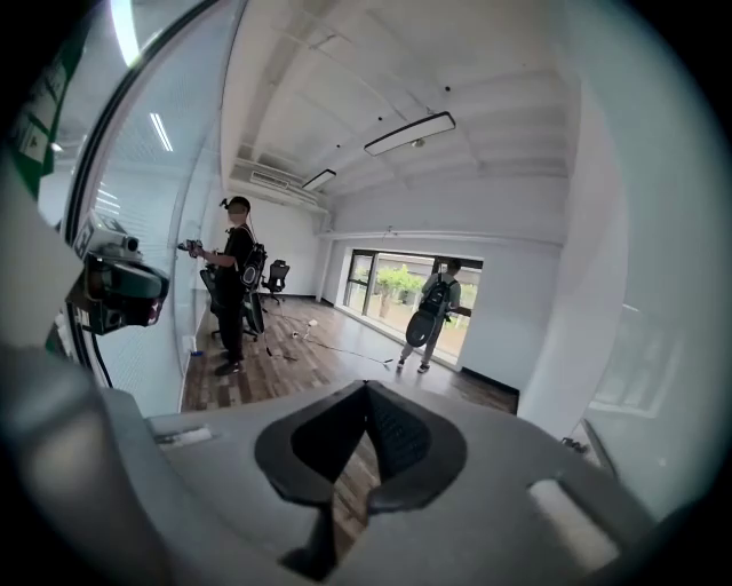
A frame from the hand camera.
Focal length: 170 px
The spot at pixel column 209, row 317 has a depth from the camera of 2.26 m.
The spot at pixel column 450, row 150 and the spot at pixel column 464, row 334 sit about 2.85 m from each other.
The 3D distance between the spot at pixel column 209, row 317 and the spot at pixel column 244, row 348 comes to 1.17 m.
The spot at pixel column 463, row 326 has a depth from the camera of 2.57 m.
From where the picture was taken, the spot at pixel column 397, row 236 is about 3.33 m away.
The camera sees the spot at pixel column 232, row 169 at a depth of 3.00 m.
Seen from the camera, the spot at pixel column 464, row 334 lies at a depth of 2.37 m.
